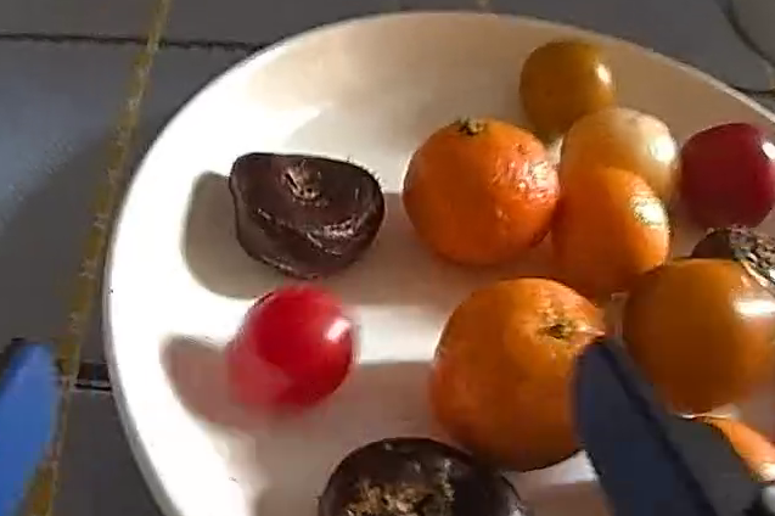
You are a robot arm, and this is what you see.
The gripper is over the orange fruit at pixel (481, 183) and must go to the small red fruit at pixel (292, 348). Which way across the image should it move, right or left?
Left.
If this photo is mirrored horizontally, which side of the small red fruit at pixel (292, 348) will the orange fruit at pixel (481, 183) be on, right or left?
Left.
